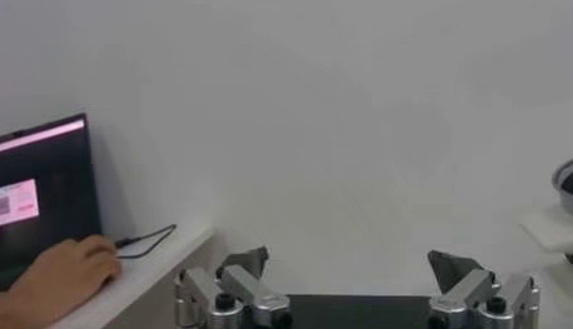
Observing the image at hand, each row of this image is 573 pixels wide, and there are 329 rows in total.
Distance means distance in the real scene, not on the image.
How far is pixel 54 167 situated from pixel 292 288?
1.555 feet

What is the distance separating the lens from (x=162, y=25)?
727 mm

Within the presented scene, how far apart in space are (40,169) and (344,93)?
559mm

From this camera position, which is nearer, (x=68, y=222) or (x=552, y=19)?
(x=552, y=19)

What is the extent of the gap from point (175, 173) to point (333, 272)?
1.085ft

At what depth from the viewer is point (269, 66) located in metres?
0.688

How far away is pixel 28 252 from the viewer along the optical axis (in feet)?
2.566

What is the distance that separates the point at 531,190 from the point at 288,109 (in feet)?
1.351

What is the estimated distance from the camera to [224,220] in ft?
2.475

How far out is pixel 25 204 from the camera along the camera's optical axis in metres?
0.789

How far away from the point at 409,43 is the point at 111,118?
540 mm

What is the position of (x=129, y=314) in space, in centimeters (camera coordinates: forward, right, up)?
(83.7, -29.9, -28.9)

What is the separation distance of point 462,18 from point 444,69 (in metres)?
0.080

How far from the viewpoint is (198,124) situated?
29.07 inches

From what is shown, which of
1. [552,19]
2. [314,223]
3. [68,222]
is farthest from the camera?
[68,222]

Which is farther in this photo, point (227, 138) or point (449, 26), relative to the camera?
point (227, 138)

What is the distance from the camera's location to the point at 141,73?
75.0cm

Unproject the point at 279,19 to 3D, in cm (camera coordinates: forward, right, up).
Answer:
(67.1, -0.9, 23.7)

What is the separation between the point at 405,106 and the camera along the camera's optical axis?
0.639m

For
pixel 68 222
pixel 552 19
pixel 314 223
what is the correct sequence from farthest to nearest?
pixel 68 222
pixel 314 223
pixel 552 19

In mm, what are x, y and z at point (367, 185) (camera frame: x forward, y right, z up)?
(676, 136, -35)

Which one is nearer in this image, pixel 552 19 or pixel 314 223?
pixel 552 19

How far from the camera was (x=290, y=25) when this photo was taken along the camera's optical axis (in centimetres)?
66.8
